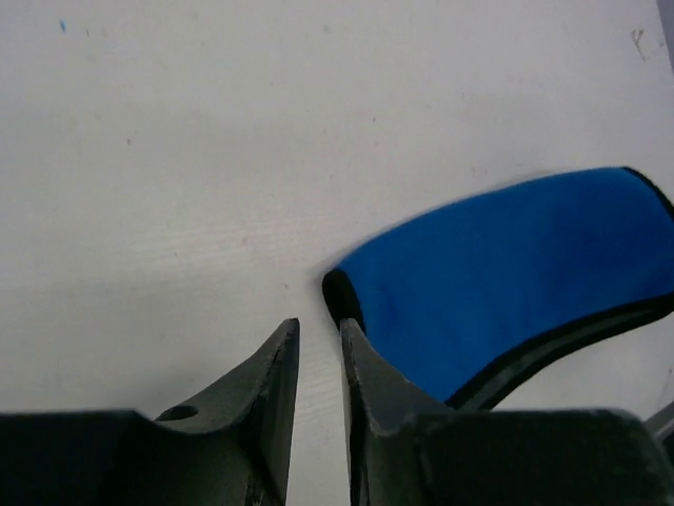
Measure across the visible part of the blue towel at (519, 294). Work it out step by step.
Actual size ≈ 15.2 cm
Edge pixels: (469, 199), (554, 360)
Size in the image = √((554 - 469)² + (360 - 199)²) = 182 px
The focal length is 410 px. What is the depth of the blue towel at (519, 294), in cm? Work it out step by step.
Distance from the camera = focal length · actual size / size in the image = 410 · 15.2 / 182 = 34.2 cm
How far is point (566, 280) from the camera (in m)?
0.342
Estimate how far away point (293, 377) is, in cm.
9.1
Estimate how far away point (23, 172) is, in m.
0.187
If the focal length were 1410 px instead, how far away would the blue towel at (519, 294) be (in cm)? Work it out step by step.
Distance from the camera = focal length · actual size / size in the image = 1410 · 15.2 / 182 = 117.8 cm
